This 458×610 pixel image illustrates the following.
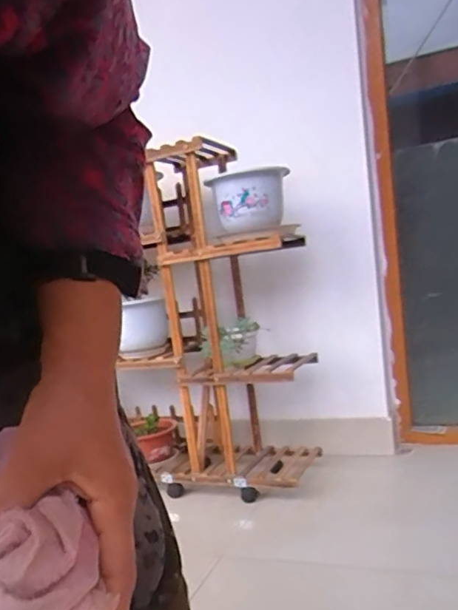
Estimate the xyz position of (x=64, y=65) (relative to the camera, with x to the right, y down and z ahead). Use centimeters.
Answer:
(-7.2, -10.3, 25.1)

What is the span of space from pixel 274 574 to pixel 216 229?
3.276 feet

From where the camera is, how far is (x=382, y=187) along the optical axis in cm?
174.2

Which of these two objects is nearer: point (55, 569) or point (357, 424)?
point (55, 569)

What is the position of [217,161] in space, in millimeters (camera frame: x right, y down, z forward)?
(-33, -420, 1681)

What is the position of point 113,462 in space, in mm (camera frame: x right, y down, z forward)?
(-61, 84, 276)

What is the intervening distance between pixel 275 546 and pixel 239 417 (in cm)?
55.0

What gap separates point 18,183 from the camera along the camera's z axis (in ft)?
1.114

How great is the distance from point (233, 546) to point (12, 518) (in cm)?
136.7

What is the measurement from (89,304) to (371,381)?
1.668m

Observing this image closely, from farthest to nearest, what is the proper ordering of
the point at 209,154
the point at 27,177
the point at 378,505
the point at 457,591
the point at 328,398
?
the point at 328,398 → the point at 209,154 → the point at 378,505 → the point at 457,591 → the point at 27,177

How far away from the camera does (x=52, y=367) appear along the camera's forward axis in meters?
0.285

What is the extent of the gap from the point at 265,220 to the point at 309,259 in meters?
0.544

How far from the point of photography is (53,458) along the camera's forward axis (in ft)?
0.835

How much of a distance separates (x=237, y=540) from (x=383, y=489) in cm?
47.9

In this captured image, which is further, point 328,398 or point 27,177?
point 328,398

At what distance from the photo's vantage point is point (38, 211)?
13.14 inches

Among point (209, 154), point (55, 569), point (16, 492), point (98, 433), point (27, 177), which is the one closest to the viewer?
point (55, 569)

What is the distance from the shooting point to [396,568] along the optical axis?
3.875 ft

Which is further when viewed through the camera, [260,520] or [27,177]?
[260,520]

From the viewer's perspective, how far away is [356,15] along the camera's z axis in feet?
5.413

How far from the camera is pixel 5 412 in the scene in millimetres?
371

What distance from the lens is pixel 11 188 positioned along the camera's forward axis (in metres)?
0.342
